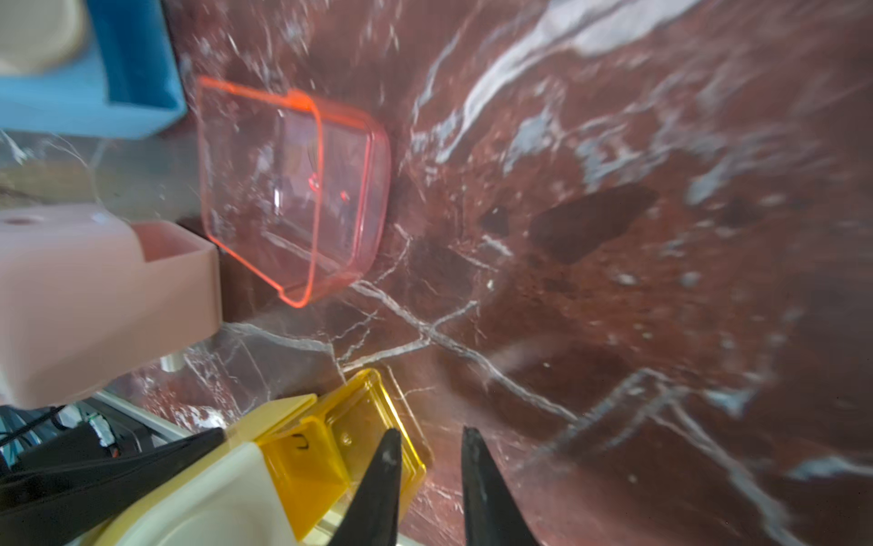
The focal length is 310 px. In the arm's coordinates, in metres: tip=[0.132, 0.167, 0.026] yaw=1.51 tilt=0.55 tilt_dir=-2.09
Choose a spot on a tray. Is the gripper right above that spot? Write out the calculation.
Tray: at (340, 439)
Going straight down, the gripper lands at: (458, 404)
Gap right in the picture: about -0.048 m
Gap up in the picture: about -0.025 m
Picture right, in the arm's axes = (cos(yaw), sin(yaw)) = (cos(1.51), sin(1.51)) = (0.061, 0.998)
Picture up, in the arm's axes = (-sin(yaw), cos(yaw)) = (-0.998, 0.061)
Move = gap right * picture right + gap up * picture up = -0.048 * (0.061, 0.998) + (-0.025) * (-0.998, 0.061) = (0.022, -0.049) m
Target = tip + move = (0.132, 0.167) + (0.022, -0.049) = (0.154, 0.118) m
Length of the move = sqrt(0.022^2 + (-0.049)^2) = 0.054 m
Lined up (within 0.02 m)? 0.054 >= 0.02, so no
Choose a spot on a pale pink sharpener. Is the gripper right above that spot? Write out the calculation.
Pale pink sharpener: at (94, 303)
Going straight down, the gripper lands at: (458, 404)
Gap right in the picture: about -0.136 m
Gap up in the picture: about 0.030 m
Picture right, in the arm's axes = (cos(yaw), sin(yaw)) = (cos(1.51), sin(1.51)) = (0.061, 0.998)
Picture up, in the arm's axes = (-sin(yaw), cos(yaw)) = (-0.998, 0.061)
Move = gap right * picture right + gap up * picture up = -0.136 * (0.061, 0.998) + 0.030 * (-0.998, 0.061) = (-0.038, -0.134) m
Target = tip + move = (0.132, 0.167) + (-0.038, -0.134) = (0.094, 0.033) m
Length of the move = sqrt((-0.038)^2 + (-0.134)^2) = 0.139 m
Lined up (within 0.02 m)? 0.139 >= 0.02, so no
